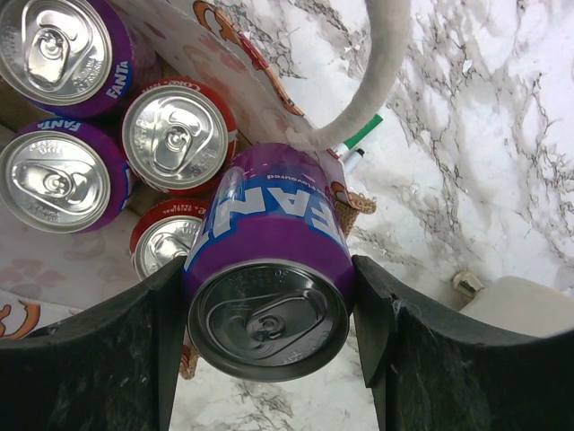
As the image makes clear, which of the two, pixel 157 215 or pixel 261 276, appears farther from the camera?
pixel 157 215

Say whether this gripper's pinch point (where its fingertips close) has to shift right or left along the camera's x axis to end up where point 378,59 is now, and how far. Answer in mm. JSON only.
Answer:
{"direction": "right", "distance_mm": 31}

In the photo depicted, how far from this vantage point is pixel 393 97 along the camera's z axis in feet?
1.053

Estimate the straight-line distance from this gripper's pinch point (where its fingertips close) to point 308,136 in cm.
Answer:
5.8

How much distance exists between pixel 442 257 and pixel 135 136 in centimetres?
32.8

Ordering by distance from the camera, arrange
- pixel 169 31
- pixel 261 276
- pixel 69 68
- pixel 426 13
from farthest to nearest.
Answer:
1. pixel 426 13
2. pixel 169 31
3. pixel 69 68
4. pixel 261 276

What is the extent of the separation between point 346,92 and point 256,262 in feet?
0.810

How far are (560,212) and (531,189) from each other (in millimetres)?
56

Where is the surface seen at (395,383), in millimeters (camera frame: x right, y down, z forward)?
(27, 42, 88)

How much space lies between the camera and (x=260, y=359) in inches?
4.79

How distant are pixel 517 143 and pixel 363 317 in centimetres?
34.0

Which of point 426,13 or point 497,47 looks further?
point 497,47

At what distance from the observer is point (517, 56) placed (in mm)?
334

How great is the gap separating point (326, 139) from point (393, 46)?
0.057 metres

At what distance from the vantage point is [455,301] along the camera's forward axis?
403 millimetres

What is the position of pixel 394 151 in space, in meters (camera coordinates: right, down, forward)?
(0.100, -0.063, 0.336)

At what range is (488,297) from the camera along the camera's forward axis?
0.328 meters

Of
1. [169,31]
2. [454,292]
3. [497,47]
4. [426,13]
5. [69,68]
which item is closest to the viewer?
[69,68]

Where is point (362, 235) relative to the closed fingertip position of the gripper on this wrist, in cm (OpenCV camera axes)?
(8.1, 0.0, 20.6)

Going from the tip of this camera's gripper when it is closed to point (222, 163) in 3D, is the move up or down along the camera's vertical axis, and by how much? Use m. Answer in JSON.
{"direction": "up", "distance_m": 0.048}

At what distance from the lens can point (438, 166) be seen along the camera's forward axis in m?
0.350

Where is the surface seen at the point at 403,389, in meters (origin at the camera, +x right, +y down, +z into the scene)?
(0.027, 0.041, 0.083)

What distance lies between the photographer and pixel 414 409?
7.8 cm

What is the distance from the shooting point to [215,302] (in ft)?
0.363

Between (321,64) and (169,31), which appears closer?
(169,31)

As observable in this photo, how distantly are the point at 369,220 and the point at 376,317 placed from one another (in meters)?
0.256

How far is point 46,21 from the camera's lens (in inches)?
6.28
